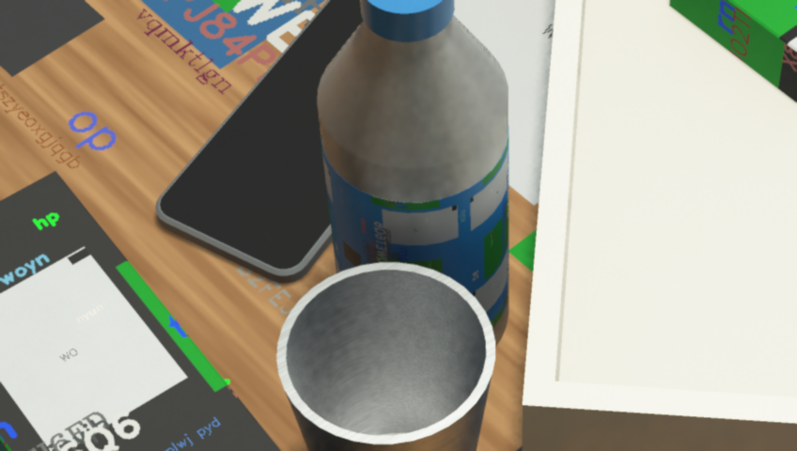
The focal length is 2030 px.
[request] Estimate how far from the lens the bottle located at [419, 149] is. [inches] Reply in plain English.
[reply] From the lens, the bottle located at [419, 149] is about 25.9 inches away.
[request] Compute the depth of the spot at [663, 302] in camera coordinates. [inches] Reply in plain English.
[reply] The distance between the camera and the spot at [663, 302] comes out to 30.4 inches.
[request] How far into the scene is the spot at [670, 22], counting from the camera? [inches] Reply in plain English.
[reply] The camera is separated from the spot at [670, 22] by 33.9 inches.
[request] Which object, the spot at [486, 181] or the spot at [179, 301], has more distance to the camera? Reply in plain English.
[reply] Of the spot at [486, 181] and the spot at [179, 301], the more remote from the camera is the spot at [179, 301].
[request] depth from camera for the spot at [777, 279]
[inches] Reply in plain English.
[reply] From where the picture was taken, the spot at [777, 279] is about 30.6 inches away.
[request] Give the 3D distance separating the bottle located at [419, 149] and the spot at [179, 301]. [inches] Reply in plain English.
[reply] Between the bottle located at [419, 149] and the spot at [179, 301], the distance is 6.6 inches.
